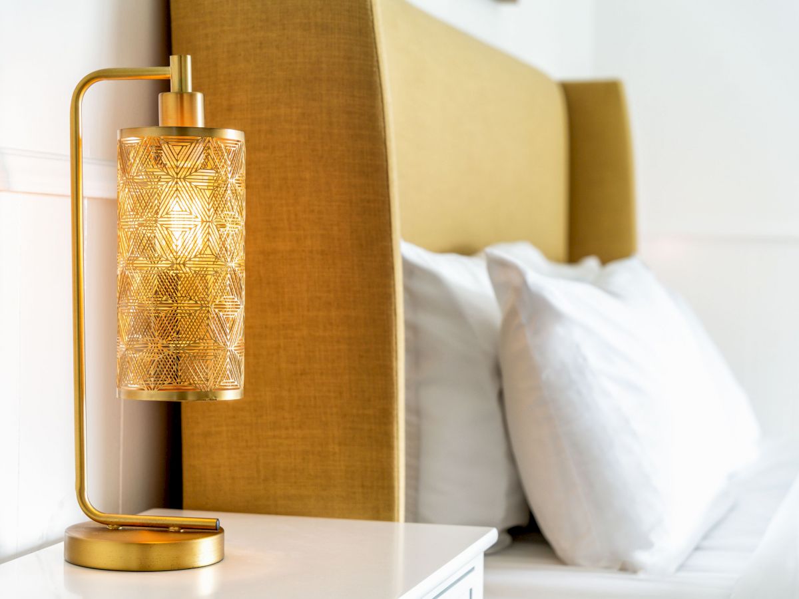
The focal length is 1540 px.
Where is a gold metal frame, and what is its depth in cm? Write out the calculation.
Position in the image: (108, 536)
Edges: (92, 72), (132, 568)
Span in pixels = sqrt((132 - 92)**2 + (568 - 72)**2) = 498 px
Real span ~ 47.9 cm
Distance = focal length * real span / span in pixels = 1540 * 47.9 / 498 = 148.1 cm
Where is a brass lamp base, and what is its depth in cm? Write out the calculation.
Position in the image: (140, 548)
Edges: (64, 546), (224, 550)
Span in pixels = sqrt((224 - 64)**2 + (550 - 546)**2) = 160 px
Real span ~ 15.3 cm
Distance = focal length * real span / span in pixels = 1540 * 15.3 / 160 = 147.3 cm
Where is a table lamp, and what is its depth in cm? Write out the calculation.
Position in the image: (164, 299)
Edges: (144, 567), (180, 56)
Span in pixels = sqrt((180 - 144)**2 + (567 - 56)**2) = 512 px
Real span ~ 48.8 cm
Distance = focal length * real span / span in pixels = 1540 * 48.8 / 512 = 146.8 cm
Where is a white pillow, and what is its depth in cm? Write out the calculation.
Position in the image: (610, 414)
Edges: (562, 280), (668, 570)
Span in pixels = sqrt((668 - 562)**2 + (570 - 280)**2) = 309 px
Real span ~ 40.5 cm
Distance = focal length * real span / span in pixels = 1540 * 40.5 / 309 = 201.8 cm
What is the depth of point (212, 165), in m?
1.465
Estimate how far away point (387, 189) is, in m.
1.752
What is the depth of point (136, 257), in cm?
147.2
